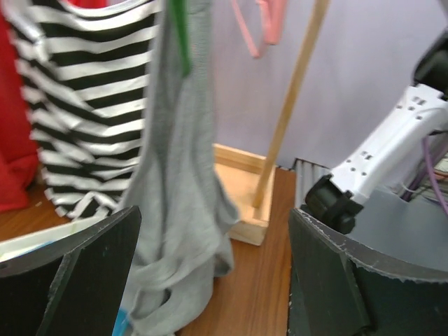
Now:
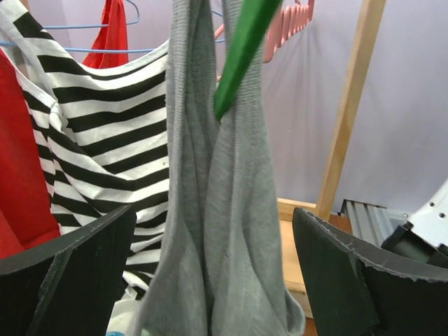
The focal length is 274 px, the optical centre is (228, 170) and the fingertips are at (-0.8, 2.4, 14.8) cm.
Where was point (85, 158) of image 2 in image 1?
[66, 92]
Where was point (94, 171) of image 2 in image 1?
[73, 104]
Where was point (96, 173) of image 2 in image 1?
[75, 107]
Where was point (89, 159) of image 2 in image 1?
[70, 93]
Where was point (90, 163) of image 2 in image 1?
[71, 97]
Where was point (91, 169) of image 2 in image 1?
[71, 103]
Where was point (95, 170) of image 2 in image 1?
[74, 104]
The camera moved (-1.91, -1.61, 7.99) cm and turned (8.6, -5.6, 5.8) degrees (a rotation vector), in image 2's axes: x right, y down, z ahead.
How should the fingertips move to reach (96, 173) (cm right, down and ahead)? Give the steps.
Match in image 1: (75, 107)
Lens distortion: small, but the point shifts too little to triangulate reliably
Depth by eye ≈ 35.9 cm
Right of the camera ≈ -17.5 cm
Down from the camera ≈ 0.5 cm
Offset = (right, down, depth) - fingertips = (-17.5, 0.5, 35.9) - (-0.8, 2.4, 14.8) = (-16.7, -1.9, 21.1) cm
Between the fingers? no
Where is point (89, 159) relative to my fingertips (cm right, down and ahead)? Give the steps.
Match in image 1: (70, 93)
Lens distortion: small, but the point shifts too little to triangulate reliably
Depth by eye ≈ 35.2 cm
Right of the camera ≈ -18.0 cm
Down from the camera ≈ -1.3 cm
Offset = (right, down, depth) - fingertips = (-18.0, -1.3, 35.2) - (-0.8, 2.4, 14.8) = (-17.2, -3.7, 20.4) cm
Between the fingers? no
